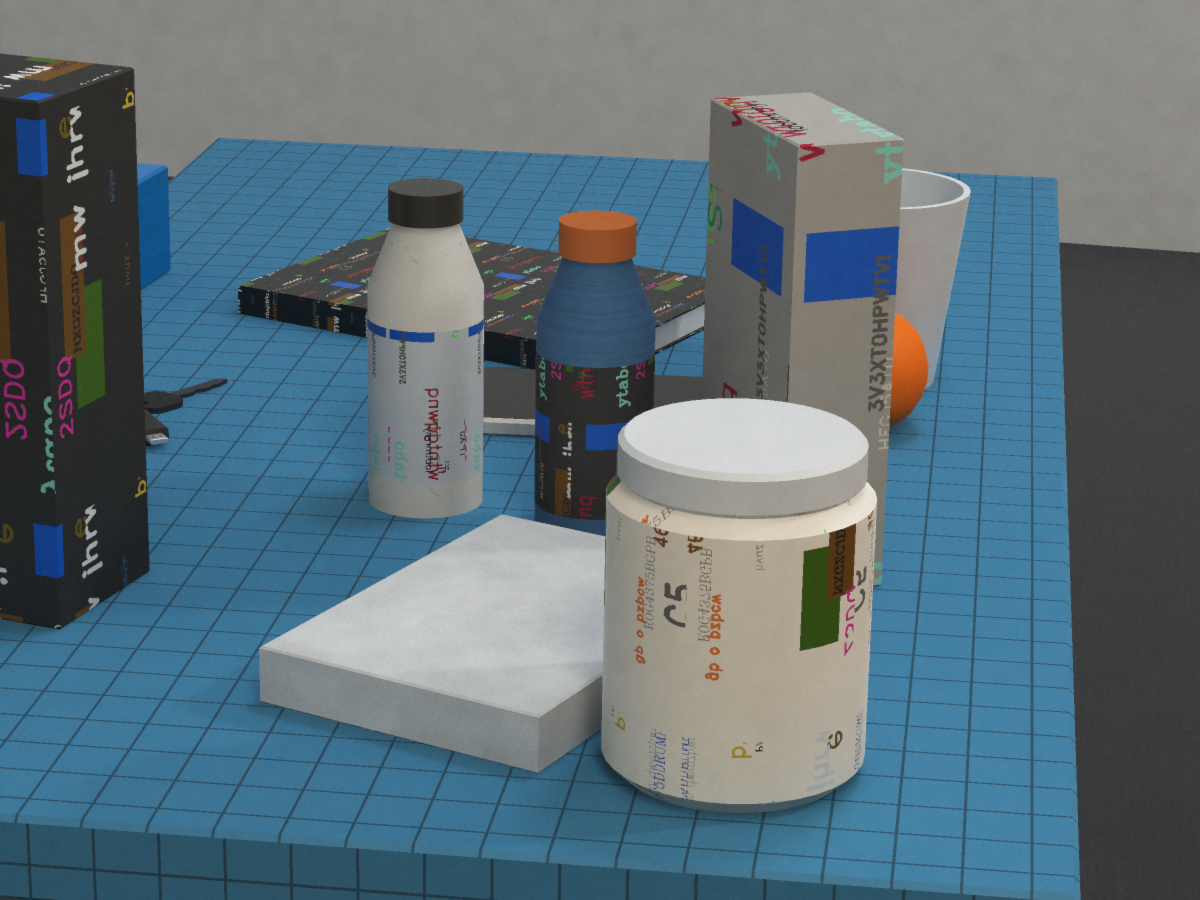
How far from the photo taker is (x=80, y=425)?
1.121 m

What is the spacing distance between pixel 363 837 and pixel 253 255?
0.700 meters

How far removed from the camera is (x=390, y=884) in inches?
38.18

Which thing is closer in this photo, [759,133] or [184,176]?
[759,133]

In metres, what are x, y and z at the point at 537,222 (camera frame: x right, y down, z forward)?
(-0.034, -0.125, 1.700)

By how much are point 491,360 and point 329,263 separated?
0.477ft

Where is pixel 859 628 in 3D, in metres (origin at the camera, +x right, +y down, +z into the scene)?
(0.083, 0.057, 0.989)

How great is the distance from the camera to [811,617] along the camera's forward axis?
97.0 cm

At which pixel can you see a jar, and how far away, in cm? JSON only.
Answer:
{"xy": [737, 604], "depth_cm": 96.2}

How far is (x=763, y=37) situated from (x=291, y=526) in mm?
3048

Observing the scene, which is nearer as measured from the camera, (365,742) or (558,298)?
(365,742)

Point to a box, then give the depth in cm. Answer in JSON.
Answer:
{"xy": [462, 648], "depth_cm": 106.3}

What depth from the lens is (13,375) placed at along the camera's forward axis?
110.2 centimetres

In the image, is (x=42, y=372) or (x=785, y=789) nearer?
(x=785, y=789)

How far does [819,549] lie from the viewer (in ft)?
3.160

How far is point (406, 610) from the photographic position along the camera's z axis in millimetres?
1095

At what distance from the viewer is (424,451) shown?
123.8 cm

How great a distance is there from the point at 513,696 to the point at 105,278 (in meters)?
0.231

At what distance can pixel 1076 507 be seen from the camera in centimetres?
318.7
